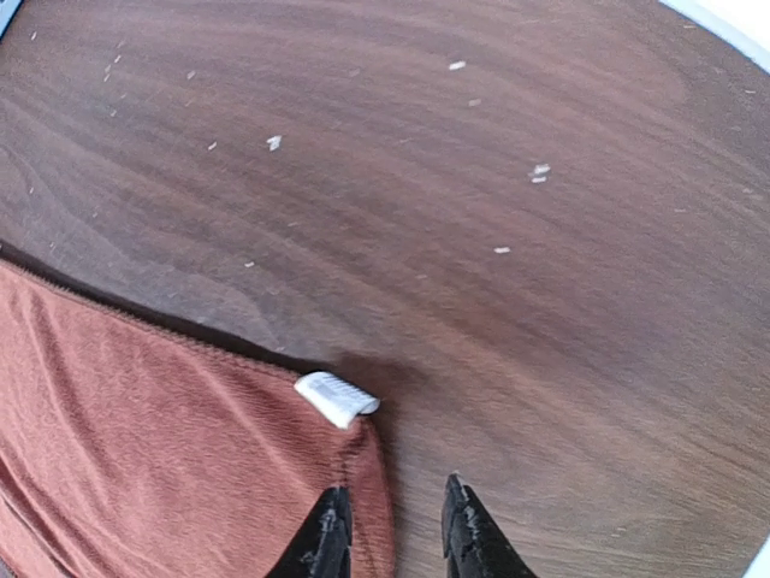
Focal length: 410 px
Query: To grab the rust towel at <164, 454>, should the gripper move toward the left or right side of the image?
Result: Left
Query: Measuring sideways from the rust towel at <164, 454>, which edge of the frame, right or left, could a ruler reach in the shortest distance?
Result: Left
